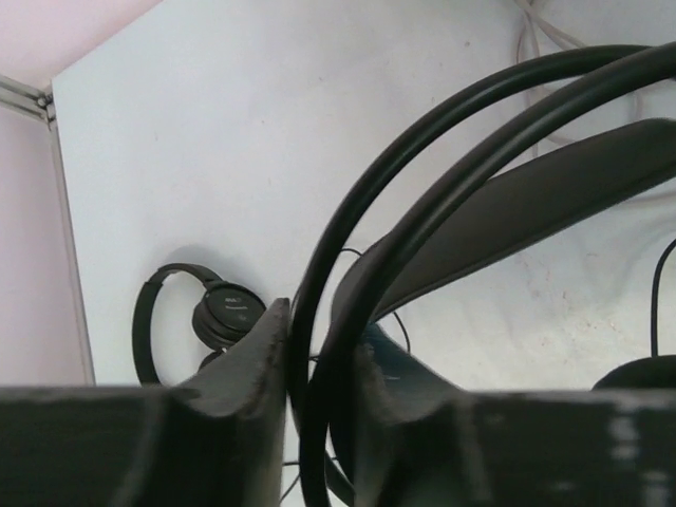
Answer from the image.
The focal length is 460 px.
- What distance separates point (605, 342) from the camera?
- approximately 34.5 centimeters
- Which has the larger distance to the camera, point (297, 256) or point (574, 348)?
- point (297, 256)
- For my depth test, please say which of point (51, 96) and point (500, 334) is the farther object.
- point (51, 96)
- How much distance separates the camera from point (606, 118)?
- approximately 35.9 centimeters
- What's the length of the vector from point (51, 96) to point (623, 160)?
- approximately 75.0 centimeters
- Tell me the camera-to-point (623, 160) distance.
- approximately 12.7 centimeters
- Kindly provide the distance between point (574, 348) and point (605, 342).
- approximately 2.2 centimeters
